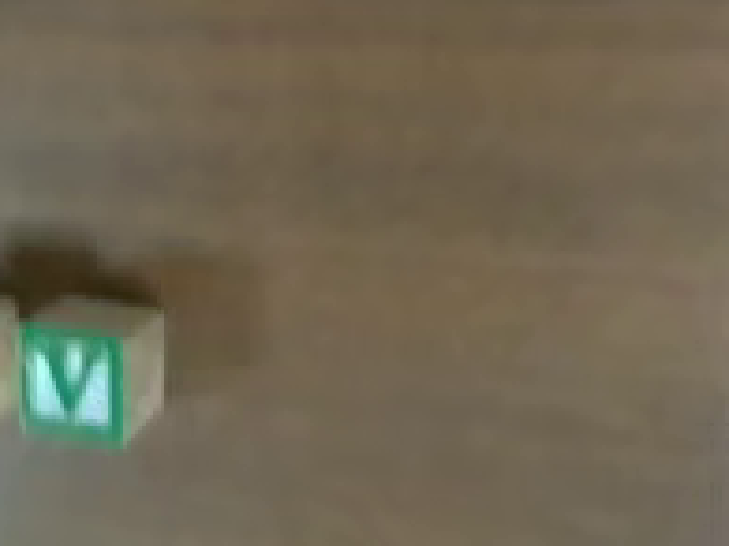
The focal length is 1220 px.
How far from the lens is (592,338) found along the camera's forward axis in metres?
0.312

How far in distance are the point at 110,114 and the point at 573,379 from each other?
13.9 cm

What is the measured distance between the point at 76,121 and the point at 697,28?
0.158m

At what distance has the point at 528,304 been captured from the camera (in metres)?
0.313

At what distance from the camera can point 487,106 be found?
30.3cm

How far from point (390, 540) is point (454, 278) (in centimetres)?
7.6

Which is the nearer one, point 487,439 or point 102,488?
point 487,439

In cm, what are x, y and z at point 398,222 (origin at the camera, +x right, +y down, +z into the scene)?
(0.8, -1.3, 31.4)

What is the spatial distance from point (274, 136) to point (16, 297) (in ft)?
0.298

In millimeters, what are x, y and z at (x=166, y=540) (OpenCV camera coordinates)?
(-58, 78, 350)

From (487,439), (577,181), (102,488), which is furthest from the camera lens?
(102,488)

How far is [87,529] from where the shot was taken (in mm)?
354

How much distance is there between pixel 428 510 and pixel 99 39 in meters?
0.154

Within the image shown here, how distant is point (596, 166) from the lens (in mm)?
302

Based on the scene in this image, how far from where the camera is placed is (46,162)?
0.329 metres

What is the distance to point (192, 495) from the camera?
0.345m

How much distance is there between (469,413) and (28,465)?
0.132 metres

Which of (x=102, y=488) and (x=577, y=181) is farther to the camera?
(x=102, y=488)

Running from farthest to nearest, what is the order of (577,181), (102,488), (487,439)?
(102,488) → (487,439) → (577,181)

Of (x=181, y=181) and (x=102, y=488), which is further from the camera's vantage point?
(x=102, y=488)

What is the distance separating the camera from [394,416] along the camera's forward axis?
0.327 metres

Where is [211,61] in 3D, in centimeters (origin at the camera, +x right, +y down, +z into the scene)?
(-4.0, -5.5, 31.3)

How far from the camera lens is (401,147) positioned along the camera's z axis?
1.016 ft
